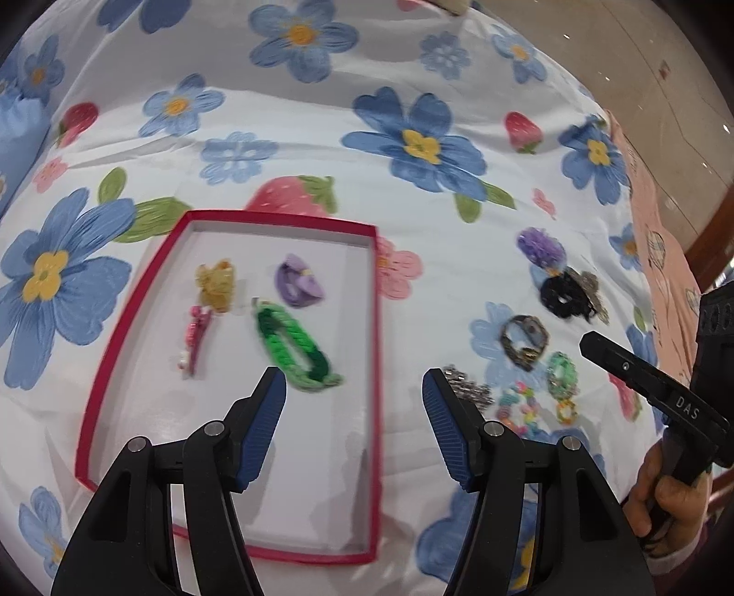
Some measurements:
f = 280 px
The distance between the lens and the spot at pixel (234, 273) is 23.8 cm.
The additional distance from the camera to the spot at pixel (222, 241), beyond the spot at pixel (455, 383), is 4.5 cm.
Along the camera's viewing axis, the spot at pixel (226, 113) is 33.8 cm out.
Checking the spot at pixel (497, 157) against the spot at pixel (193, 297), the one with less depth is the spot at pixel (193, 297).
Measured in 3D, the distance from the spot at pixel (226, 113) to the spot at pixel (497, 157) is 53.4 cm.
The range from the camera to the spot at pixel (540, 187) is 51.4 cm.
